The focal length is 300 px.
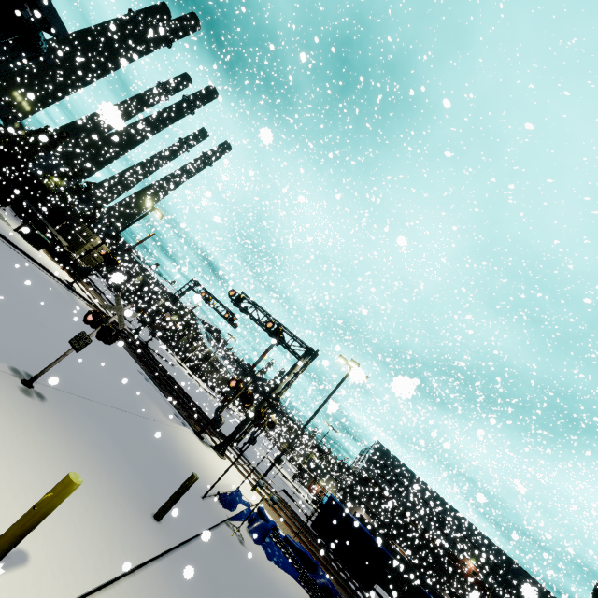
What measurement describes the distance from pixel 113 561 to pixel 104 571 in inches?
13.7

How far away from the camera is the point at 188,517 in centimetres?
834

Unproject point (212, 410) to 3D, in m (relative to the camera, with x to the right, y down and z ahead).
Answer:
(-10.80, 13.96, 37.38)

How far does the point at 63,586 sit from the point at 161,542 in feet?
9.45

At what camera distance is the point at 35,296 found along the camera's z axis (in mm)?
14398

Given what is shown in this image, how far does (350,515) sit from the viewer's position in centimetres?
1620

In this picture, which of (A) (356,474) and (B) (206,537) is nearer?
(B) (206,537)

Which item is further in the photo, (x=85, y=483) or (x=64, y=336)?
(x=64, y=336)

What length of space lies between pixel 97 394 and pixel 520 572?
2611 inches

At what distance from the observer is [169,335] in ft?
192

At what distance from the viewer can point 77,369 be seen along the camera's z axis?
1128 cm

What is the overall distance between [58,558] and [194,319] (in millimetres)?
59506

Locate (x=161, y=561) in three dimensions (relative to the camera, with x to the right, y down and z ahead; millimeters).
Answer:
(-2847, 5413, 6176)

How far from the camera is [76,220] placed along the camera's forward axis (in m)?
30.6

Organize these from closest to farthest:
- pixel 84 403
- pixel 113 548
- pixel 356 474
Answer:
pixel 113 548 < pixel 84 403 < pixel 356 474

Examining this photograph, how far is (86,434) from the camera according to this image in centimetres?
740

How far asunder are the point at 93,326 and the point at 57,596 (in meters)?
5.65

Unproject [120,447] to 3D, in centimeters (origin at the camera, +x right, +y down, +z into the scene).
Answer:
(-501, 414, 837)

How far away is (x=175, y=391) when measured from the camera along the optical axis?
23.7 m

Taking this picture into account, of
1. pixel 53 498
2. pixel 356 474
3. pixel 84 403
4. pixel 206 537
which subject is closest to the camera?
pixel 53 498

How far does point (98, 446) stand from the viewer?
7465 mm

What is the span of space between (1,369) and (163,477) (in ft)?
17.2

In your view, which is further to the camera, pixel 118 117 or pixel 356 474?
pixel 356 474
